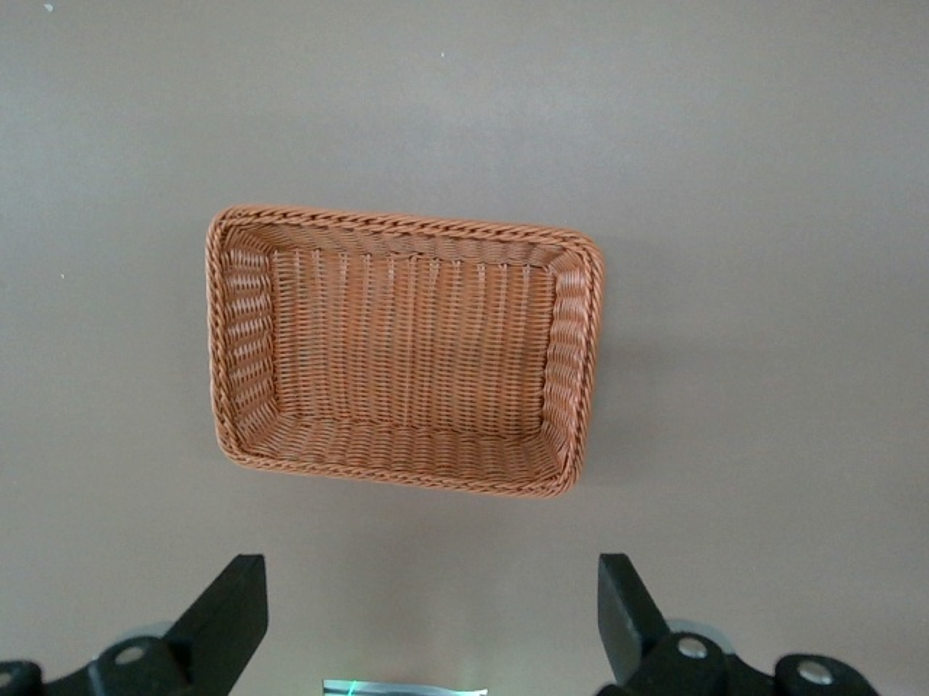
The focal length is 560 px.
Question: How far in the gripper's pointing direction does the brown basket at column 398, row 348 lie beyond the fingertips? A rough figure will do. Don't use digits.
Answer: thirty-nine centimetres

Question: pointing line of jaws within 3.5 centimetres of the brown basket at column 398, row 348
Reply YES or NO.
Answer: NO

